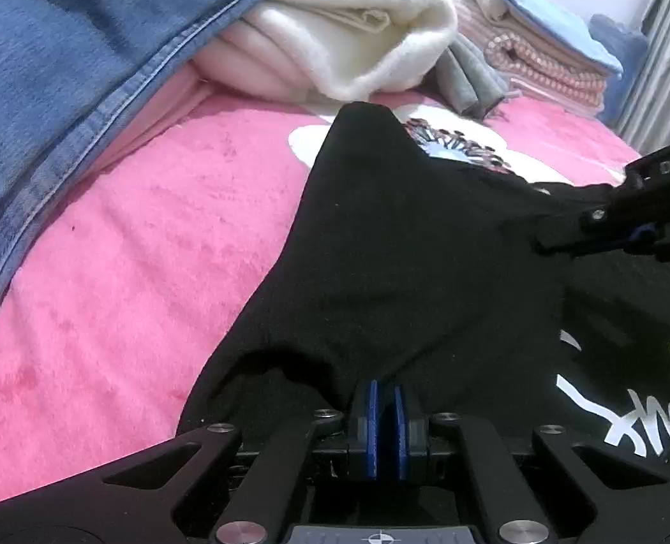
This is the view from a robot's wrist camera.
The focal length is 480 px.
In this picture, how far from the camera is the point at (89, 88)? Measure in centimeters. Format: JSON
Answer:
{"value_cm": 18.8}
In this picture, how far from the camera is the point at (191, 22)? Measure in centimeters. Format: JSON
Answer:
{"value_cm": 23.5}
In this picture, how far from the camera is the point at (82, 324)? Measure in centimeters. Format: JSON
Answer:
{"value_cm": 14.5}
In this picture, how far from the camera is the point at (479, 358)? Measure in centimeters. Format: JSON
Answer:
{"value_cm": 17.6}
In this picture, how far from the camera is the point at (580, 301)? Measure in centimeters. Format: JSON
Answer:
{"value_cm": 24.1}
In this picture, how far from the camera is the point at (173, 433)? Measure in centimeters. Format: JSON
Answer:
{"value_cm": 12.5}
